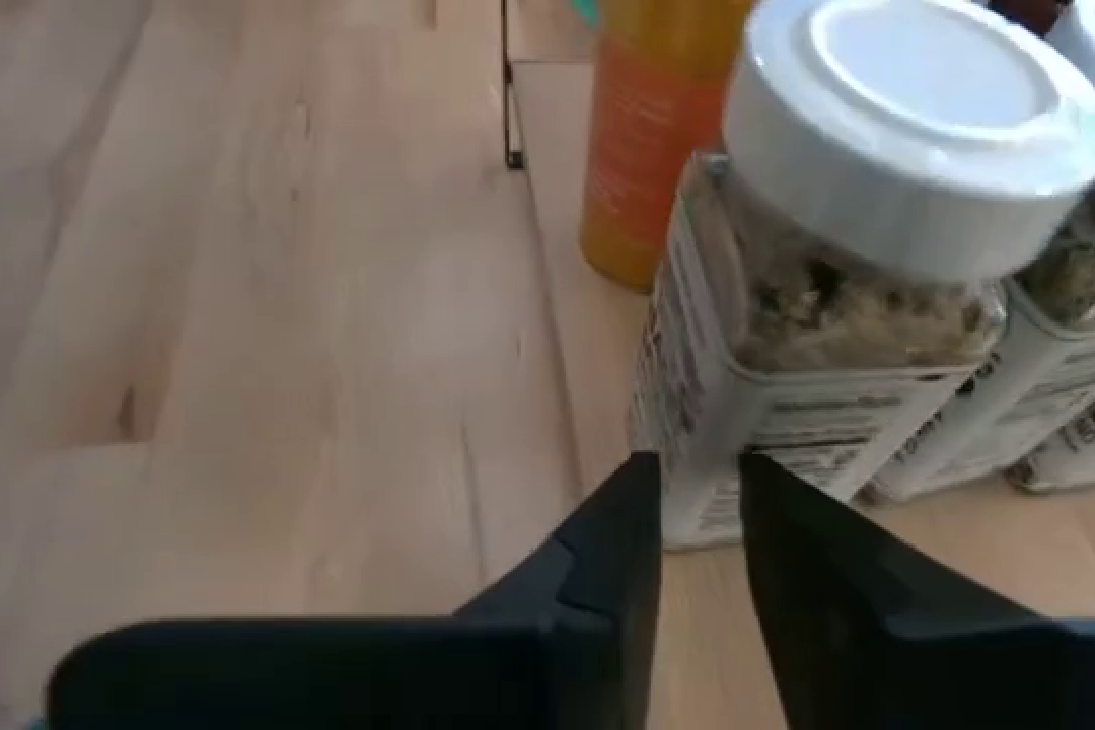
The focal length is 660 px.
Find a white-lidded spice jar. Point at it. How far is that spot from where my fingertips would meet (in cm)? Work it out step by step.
Where the fingertips would meet: pixel (706, 480), depth ≈ 10.9 cm
White-lidded spice jar: pixel (895, 181), depth ≈ 7.4 cm
Ahead = object depth - fingertip depth = 7.4 - 10.9 = -3.5 cm
Right of the fingertips ≈ 1.8 cm
Down from the fingertips ≈ -3.9 cm
Distance = √(ahead² + right² + down²) = √((-3.5)² + 1.8² + (-3.9)²) = 5.5 cm
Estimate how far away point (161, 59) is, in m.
0.29
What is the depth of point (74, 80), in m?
0.28
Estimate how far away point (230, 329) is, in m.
0.22
